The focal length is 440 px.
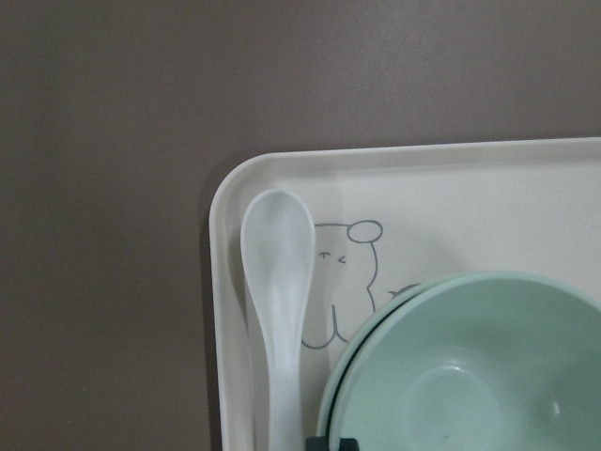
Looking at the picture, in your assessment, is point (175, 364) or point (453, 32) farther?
point (453, 32)

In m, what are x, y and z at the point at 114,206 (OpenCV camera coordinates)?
(-0.093, -0.011, 0.218)

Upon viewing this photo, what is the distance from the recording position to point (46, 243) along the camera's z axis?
21.2 cm

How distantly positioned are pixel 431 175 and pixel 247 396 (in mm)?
149

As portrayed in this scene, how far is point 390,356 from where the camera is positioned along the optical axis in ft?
0.641

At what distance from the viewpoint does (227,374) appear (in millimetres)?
208

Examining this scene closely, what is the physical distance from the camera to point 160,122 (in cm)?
22.7

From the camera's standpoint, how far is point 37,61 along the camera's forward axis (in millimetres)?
224

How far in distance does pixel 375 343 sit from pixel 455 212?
94mm

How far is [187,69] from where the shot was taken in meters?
0.232

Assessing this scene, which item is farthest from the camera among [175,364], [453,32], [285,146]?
[453,32]

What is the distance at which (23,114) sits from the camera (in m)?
0.220

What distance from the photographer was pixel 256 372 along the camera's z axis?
21.3cm

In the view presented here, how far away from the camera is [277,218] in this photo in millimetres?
210

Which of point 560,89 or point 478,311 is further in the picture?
point 560,89

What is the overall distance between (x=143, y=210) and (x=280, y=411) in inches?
4.61

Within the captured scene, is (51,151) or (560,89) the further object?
(560,89)

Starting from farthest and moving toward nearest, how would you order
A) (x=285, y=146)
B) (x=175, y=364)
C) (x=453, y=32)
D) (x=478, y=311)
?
(x=453, y=32)
(x=285, y=146)
(x=175, y=364)
(x=478, y=311)

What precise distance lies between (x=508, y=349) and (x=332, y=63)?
17.1 cm

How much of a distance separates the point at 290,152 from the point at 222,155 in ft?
0.119

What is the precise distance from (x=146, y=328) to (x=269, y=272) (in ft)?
0.216

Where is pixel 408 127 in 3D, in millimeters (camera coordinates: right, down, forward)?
(59, -56, 242)

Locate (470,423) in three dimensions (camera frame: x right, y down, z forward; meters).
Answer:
(0.080, 0.093, 0.207)
